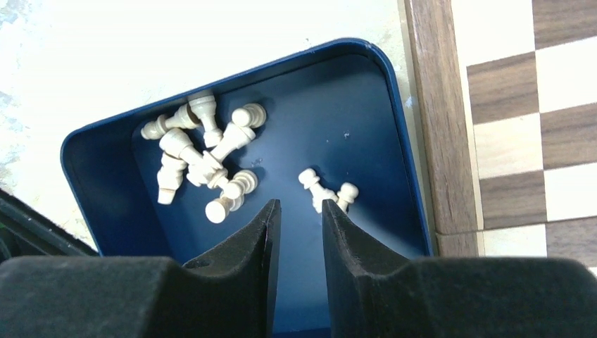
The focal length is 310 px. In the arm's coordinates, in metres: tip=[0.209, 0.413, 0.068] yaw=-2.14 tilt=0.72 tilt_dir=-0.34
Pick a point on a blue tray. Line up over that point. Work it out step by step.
Blue tray: pixel (332, 130)
Spot straight below the gripper: (315, 184)
Error right in the image ≈ 0.010 m
Error up in the image ≈ 0.033 m
Image right, in the arm's axes = (cos(yaw), sin(yaw)) = (cos(-2.14), sin(-2.14)) = (-0.539, -0.842)
Image up, in the arm's axes = (-sin(yaw), cos(yaw)) = (0.842, -0.539)
Move = error right · image right + error up · image up = 0.010 · (-0.539, -0.842) + 0.033 · (0.842, -0.539) = (0.022, -0.026) m
Goal = tip + move = (0.209, 0.413) + (0.022, -0.026) = (0.231, 0.387) m
Distance to move = √(0.022² + (-0.026)²) = 0.034 m
Lined up to begin with (within 0.02 m)? 0.034 ≥ 0.02, so no
